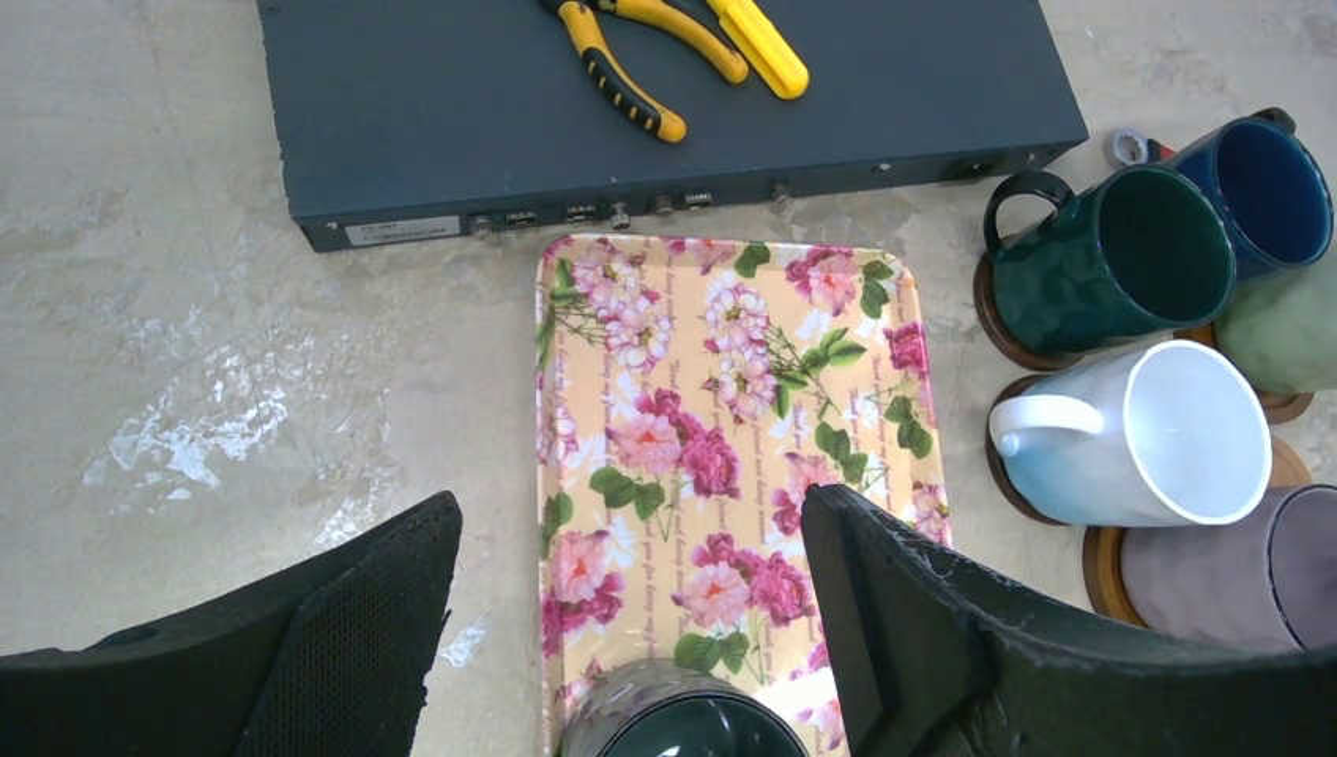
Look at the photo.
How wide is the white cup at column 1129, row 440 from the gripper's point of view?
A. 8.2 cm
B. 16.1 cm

A

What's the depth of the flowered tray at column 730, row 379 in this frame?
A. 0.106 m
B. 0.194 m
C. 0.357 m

C

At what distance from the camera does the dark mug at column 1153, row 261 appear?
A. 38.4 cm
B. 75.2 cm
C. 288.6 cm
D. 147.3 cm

A

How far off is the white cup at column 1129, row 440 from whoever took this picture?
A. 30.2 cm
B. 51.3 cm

A

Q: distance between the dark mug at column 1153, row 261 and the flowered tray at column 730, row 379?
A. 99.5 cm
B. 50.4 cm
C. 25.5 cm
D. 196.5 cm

C

